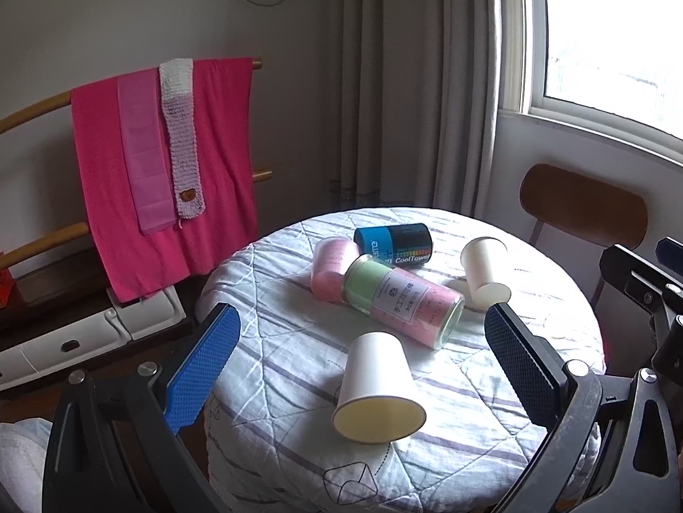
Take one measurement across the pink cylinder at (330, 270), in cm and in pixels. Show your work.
Actual size ≈ 8.6 cm
Edge pixels: (321, 300), (342, 237)
Size in the image = √((342 − 321)² + (300 − 237)²) = 66 px
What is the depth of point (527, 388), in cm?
6.9
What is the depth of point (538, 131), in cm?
81.1
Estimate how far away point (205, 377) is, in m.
0.076
